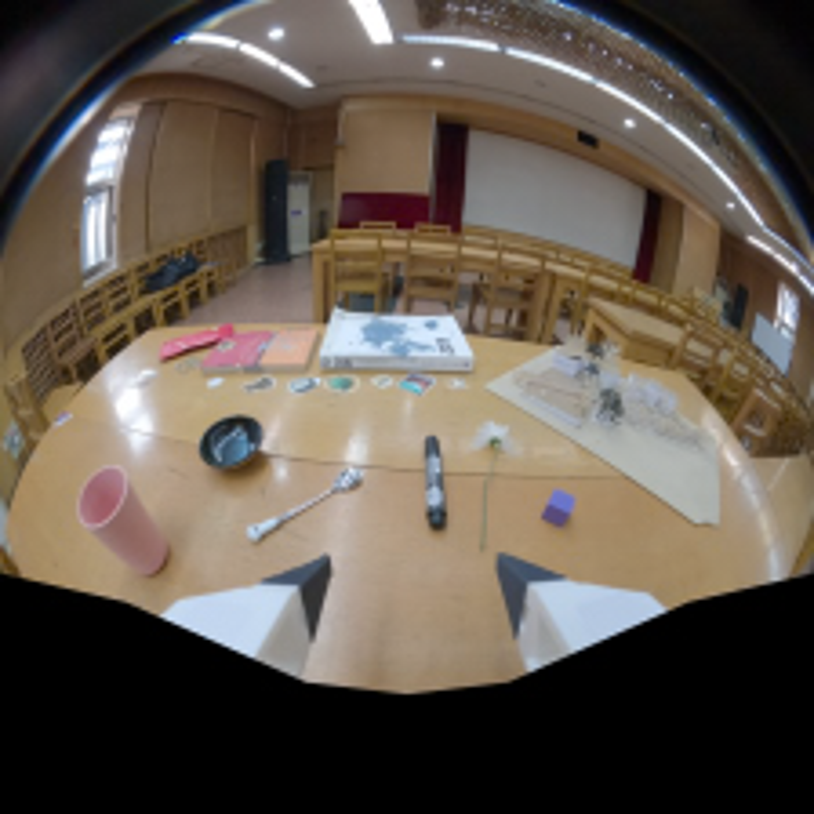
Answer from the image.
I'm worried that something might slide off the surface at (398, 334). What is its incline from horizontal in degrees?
Around 1°

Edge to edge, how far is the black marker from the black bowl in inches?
Around 8.1 inches

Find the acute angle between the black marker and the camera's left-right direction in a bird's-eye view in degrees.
Around 89°

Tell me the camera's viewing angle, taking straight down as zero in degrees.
Around 54°

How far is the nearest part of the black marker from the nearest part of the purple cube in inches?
Around 4.5 inches

